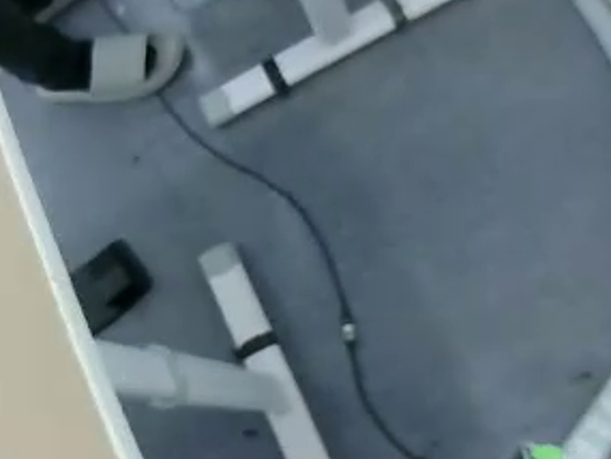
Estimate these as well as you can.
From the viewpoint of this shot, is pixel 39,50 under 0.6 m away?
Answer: no
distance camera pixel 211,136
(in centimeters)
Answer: 142 cm
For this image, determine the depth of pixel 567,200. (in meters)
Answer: 1.26 m
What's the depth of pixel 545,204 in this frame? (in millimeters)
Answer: 1267 mm
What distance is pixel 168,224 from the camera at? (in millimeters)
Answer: 1386 mm
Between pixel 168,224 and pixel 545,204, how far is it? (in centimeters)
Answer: 66 cm
